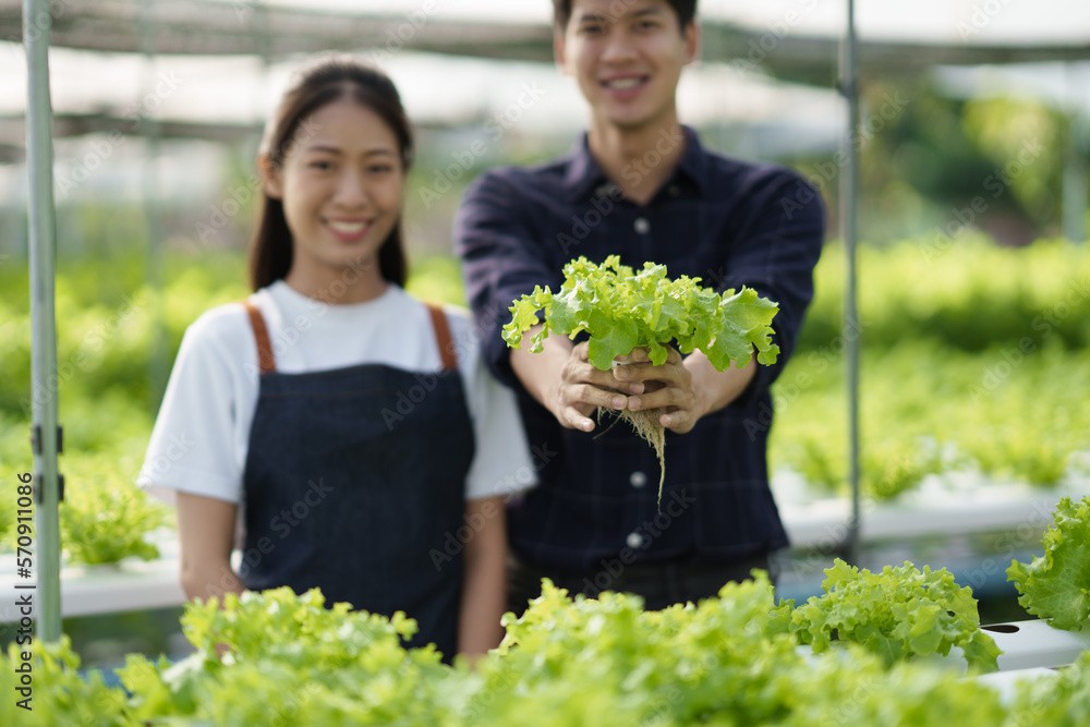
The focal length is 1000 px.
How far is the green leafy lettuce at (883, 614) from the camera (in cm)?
178.4
